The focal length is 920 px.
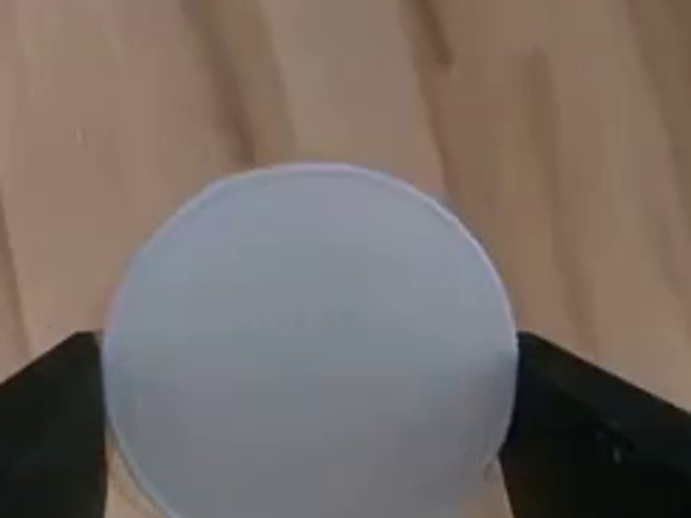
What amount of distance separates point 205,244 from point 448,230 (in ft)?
0.09

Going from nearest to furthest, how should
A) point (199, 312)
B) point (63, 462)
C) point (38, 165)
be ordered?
point (63, 462) → point (199, 312) → point (38, 165)

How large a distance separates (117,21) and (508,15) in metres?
0.13

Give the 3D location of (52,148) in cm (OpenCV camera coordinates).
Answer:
(-9.2, -3.5, 27.9)

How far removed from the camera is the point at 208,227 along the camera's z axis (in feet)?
0.34

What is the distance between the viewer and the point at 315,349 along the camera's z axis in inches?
4.03

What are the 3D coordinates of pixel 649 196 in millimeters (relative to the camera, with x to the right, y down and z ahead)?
(93, -20, 298)

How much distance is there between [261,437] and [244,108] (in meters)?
0.20

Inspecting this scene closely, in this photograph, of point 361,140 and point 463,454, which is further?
point 361,140

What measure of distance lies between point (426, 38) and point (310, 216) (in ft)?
0.67

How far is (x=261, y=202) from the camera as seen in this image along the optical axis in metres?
0.10

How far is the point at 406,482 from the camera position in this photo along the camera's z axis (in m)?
0.10

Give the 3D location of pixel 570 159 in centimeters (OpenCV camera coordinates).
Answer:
(6.9, -3.1, 29.7)

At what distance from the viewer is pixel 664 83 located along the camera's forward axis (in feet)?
0.99

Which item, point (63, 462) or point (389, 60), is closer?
point (63, 462)

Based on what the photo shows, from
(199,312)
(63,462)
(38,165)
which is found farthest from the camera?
(38,165)

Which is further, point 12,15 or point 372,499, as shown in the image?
point 12,15

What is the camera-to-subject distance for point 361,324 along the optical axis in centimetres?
10.3

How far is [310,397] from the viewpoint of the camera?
102 mm

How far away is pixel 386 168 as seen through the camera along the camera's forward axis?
29.0cm

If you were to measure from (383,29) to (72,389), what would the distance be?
22.9 cm

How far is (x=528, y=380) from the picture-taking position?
9.9cm

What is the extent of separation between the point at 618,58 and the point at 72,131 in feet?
0.57
